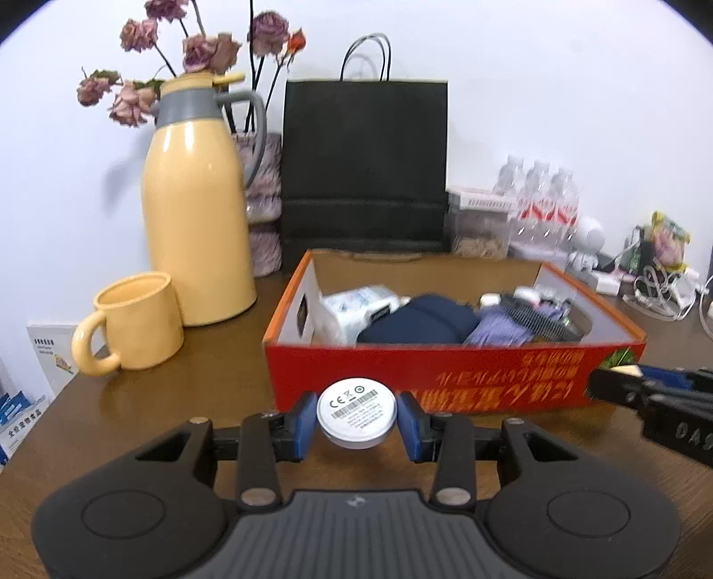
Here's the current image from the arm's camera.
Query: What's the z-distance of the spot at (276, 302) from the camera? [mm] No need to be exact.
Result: 443
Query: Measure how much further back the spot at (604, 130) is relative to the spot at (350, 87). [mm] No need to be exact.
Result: 81
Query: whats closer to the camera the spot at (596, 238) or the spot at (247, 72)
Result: spot at (247, 72)
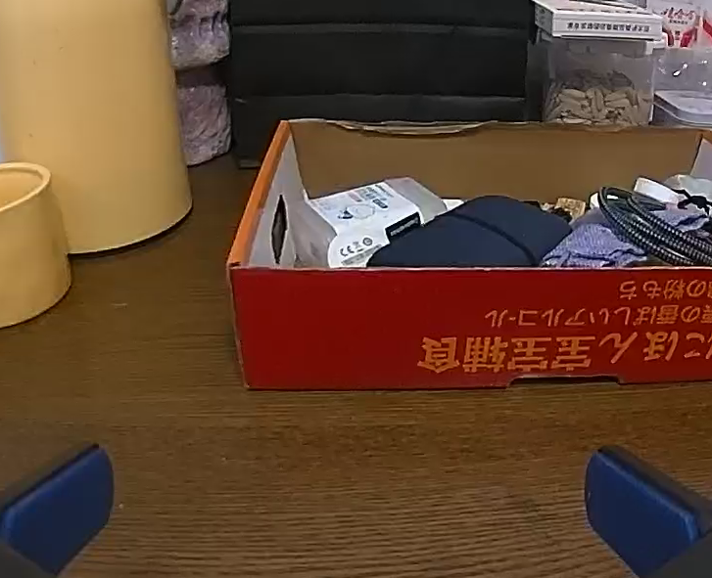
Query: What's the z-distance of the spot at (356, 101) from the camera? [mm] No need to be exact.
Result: 609
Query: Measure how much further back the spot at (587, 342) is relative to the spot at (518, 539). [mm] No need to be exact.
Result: 66
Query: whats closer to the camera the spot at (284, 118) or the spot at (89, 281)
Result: spot at (89, 281)
